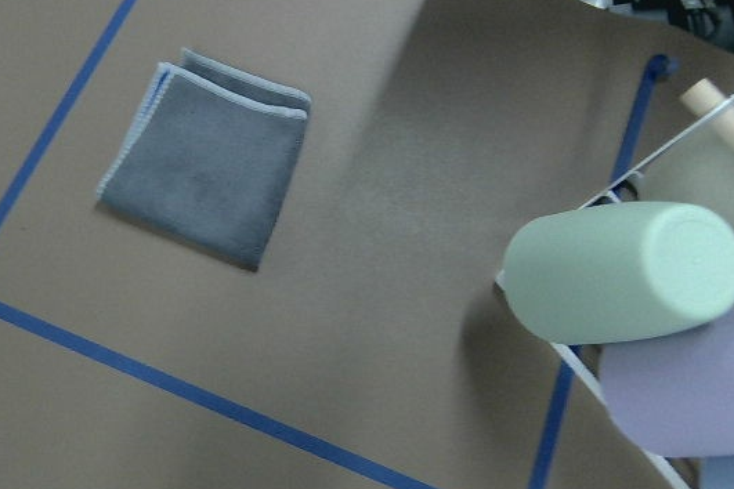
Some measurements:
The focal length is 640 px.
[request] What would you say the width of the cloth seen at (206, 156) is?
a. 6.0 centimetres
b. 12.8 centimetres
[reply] b
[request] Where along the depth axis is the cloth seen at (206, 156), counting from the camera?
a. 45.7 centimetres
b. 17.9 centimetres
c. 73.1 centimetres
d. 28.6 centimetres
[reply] a
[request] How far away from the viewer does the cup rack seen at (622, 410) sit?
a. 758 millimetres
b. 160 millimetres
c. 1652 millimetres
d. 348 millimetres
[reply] d
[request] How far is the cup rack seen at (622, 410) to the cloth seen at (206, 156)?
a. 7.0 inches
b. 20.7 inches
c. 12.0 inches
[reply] c
